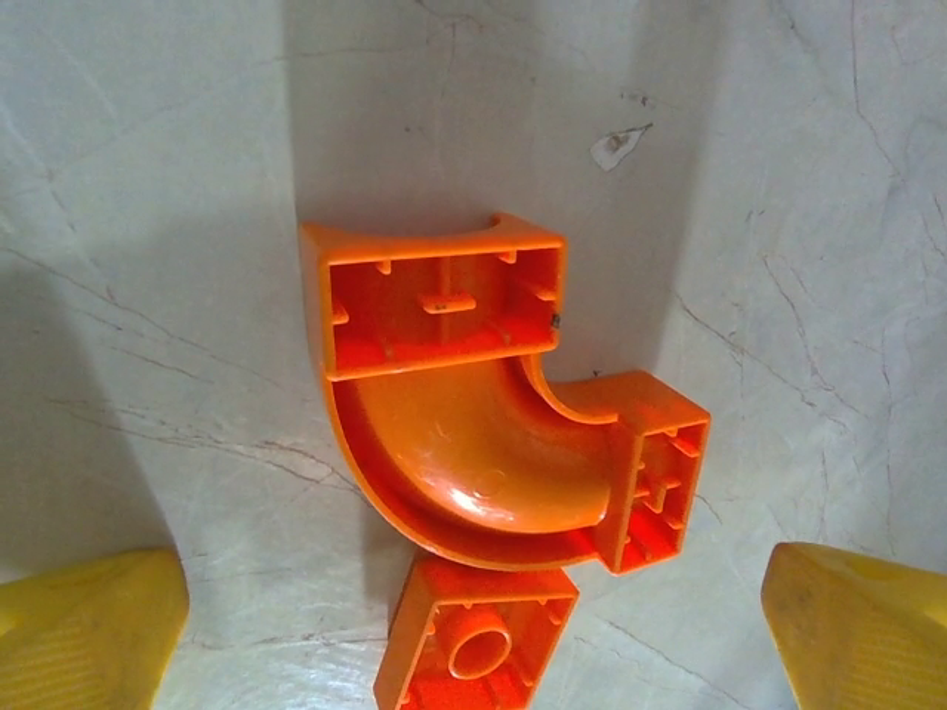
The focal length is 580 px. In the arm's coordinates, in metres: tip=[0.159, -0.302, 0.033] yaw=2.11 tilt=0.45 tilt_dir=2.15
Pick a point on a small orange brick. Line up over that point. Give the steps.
Small orange brick: pixel (477, 651)
Where the gripper would land: (457, 558)
Error right in the picture ≈ 0.005 m
Error up in the picture ≈ -0.027 m
Picture right, in the arm's axes = (cos(yaw), sin(yaw)) = (cos(2.11), sin(2.11)) = (-0.513, 0.858)
Picture up, in the arm's axes = (-sin(yaw), cos(yaw)) = (-0.858, -0.513)
Move = error right * picture right + error up * picture up = 0.005 * (-0.513, 0.858) + (-0.027) * (-0.858, -0.513) = (0.021, 0.018) m
New position = tip + move = (0.159, -0.302) + (0.021, 0.018) = (0.180, -0.284) m
Distance to move = sqrt(0.021^2 + 0.018^2) = 0.028 m
Lined up to begin with (within 0.02 m)? 0.028 >= 0.02, so no
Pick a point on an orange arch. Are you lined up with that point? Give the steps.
Orange arch: pixel (460, 445)
Where the gripper would land: (457, 558)
Error right in the picture ≈ 0.001 m
Error up in the picture ≈ 0.021 m
Picture right, in the arm's axes = (cos(yaw), sin(yaw)) = (cos(2.11), sin(2.11)) = (-0.513, 0.858)
Picture up, in the arm's axes = (-sin(yaw), cos(yaw)) = (-0.858, -0.513)
Move = error right * picture right + error up * picture up = 0.001 * (-0.513, 0.858) + 0.021 * (-0.858, -0.513) = (-0.019, -0.010) m
New position = tip + move = (0.159, -0.302) + (-0.019, -0.010) = (0.140, -0.312) m
Distance to move = sqrt((-0.019)^2 + (-0.010)^2) = 0.021 m
Lined up (within 0.02 m)? 0.021 >= 0.02, so no
